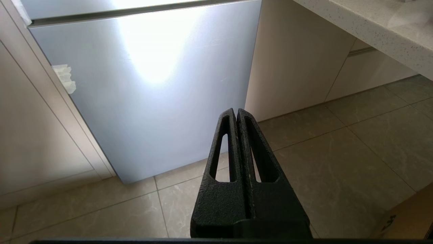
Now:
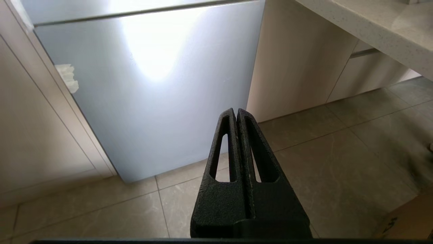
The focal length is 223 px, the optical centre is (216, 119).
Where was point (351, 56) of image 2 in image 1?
[349, 54]
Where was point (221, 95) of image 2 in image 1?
[219, 94]
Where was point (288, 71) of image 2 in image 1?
[286, 70]
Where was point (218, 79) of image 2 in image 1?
[215, 79]
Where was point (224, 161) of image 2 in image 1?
[223, 160]
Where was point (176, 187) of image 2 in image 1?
[175, 187]
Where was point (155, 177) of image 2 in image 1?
[154, 177]
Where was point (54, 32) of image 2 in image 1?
[51, 32]
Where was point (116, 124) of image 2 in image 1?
[114, 124]
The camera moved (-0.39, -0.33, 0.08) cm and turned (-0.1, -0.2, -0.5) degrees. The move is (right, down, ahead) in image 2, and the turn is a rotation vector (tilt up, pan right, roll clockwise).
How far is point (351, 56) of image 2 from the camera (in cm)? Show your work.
Same point in image 1: (349, 54)
Lens distortion: small
With the camera's turn undone = (349, 54) rotated by (0.1, 0.2, 0.5) degrees = (351, 55)
Disparity in y = 55 − 56 = -1 px, too small to triangulate
Estimated depth ≈ 117.1 cm
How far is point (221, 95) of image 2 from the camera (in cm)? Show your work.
Same point in image 1: (219, 94)
Lens distortion: small
With the camera's turn undone = (219, 94) rotated by (0.1, 0.2, 0.5) degrees = (220, 94)
Disparity in x = 220 − 221 = -1 px, too small to triangulate
Estimated depth ≈ 89.3 cm
